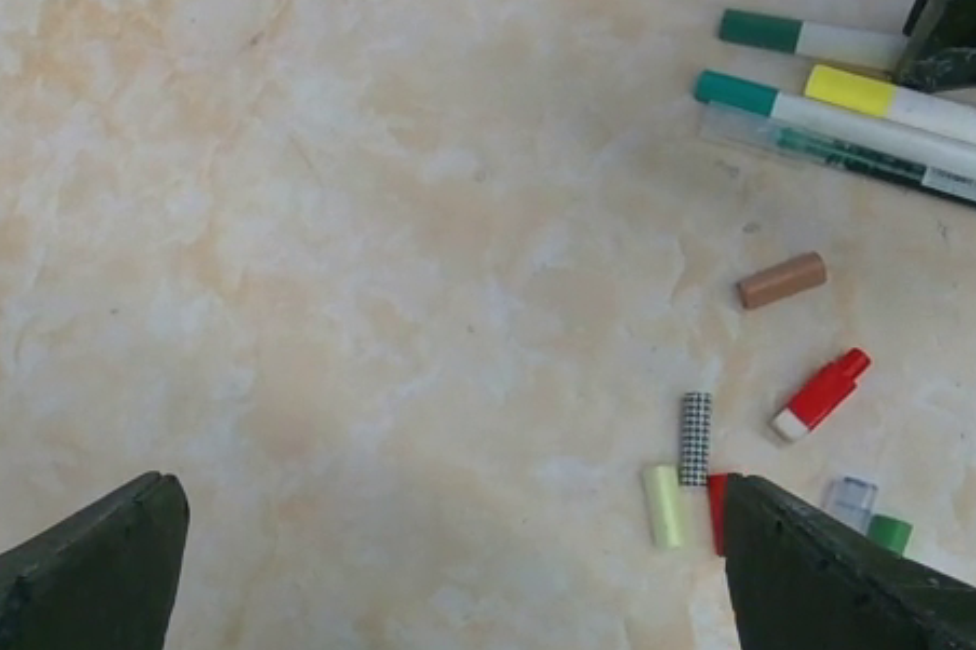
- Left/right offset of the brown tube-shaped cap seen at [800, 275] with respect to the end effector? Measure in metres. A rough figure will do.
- 0.13 m right, more or less.
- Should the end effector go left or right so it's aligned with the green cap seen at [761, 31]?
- Right, judging by the image.
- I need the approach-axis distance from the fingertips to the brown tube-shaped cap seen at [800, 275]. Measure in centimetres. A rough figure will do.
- 17 cm more.
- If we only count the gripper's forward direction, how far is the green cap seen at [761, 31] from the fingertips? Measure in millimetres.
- 258 mm forward.
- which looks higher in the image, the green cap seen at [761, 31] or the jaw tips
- In the image, the green cap seen at [761, 31] appears higher than the jaw tips.
